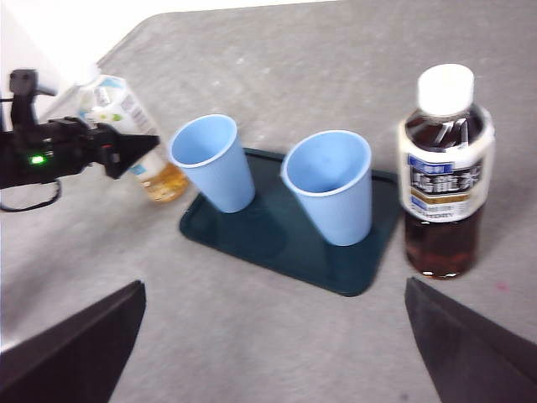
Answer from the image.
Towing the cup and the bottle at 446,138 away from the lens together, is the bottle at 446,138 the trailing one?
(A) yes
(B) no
(A)
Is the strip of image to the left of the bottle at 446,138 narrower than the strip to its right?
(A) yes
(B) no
(B)
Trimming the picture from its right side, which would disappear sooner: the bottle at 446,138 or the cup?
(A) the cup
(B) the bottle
(B)
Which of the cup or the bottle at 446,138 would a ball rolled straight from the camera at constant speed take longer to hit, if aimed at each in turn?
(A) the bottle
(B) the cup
(B)
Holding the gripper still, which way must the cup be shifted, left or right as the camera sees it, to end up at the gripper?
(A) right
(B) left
(B)
